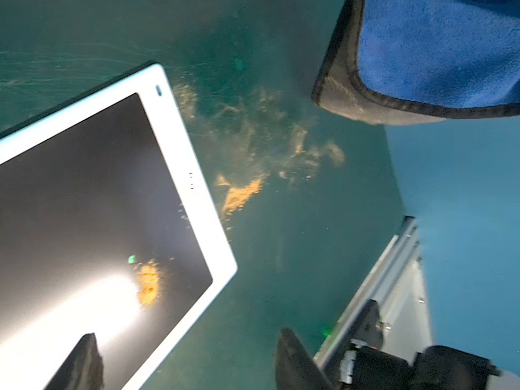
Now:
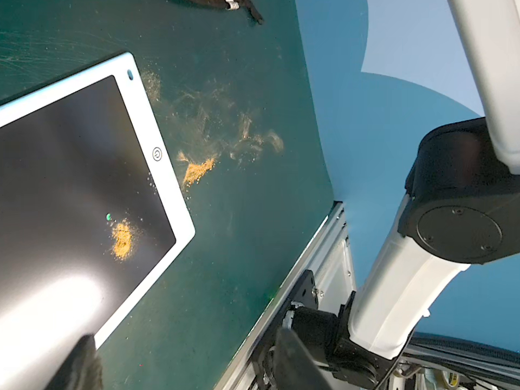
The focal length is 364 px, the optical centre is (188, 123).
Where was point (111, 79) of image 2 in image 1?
[135, 97]
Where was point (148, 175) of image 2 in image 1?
[180, 206]
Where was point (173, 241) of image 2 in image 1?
[210, 280]
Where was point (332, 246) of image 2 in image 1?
[402, 270]
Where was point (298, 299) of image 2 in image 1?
[360, 335]
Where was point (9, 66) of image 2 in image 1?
[11, 92]
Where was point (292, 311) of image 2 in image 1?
[353, 352]
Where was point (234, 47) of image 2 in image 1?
[285, 48]
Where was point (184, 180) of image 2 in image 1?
[224, 207]
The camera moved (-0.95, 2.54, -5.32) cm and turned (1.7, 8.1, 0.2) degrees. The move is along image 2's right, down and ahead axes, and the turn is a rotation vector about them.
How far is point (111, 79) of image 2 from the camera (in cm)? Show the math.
Match in image 1: (135, 97)
Lens distortion: small
With the camera's turn undone = (135, 97) rotated by (-1.7, -8.1, -0.2) degrees = (81, 107)
Disparity in x = 81 - 111 = -30 px
Pixels from centre = 81 - 188 = -107 px
Depth = (focal length · move right - pixels from centre · move ahead) / disparity = (364 · (-0.95) - (-107) · (-5.32)) / (-30) = (-345.8 - 569.24) / (-30) = -915.04 / (-30) = 30.5 cm
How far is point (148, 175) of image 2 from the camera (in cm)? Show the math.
Match in image 1: (180, 206)
Lens distortion: small, but non-square pixels can throw off triangulation
Estimated depth ≈ 33.7 cm
